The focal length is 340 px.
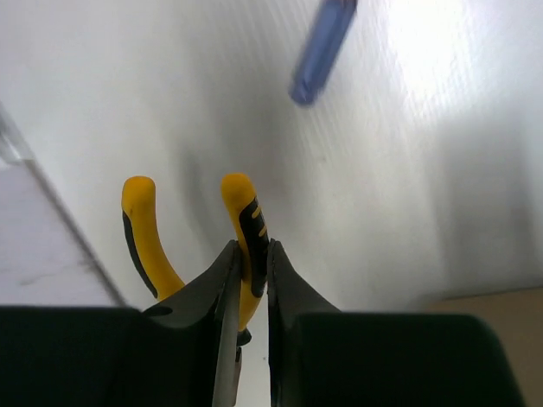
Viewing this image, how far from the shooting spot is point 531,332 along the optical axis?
185 millimetres

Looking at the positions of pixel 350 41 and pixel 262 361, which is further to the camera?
pixel 262 361

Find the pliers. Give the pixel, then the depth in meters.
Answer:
(243, 203), 0.122 meters

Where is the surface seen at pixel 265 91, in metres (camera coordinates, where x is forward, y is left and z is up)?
(0.205, 0.004, 0.068)

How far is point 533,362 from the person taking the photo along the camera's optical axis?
168 millimetres

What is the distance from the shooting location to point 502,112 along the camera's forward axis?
7.31 inches

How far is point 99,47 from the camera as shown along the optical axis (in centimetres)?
21.3

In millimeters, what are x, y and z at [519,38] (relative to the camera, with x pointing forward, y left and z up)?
(171, -125, 83)

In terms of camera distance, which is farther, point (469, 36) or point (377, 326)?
point (469, 36)

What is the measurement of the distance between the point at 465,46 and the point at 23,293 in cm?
40.9

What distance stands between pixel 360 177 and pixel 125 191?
14.4 centimetres

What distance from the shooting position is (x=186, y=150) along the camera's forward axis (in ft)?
0.756

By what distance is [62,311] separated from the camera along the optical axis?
3.3 centimetres

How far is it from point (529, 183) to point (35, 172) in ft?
1.125

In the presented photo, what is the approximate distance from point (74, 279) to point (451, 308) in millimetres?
308

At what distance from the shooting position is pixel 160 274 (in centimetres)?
13.8

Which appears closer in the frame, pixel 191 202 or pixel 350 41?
pixel 350 41

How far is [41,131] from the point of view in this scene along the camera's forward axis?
246 millimetres
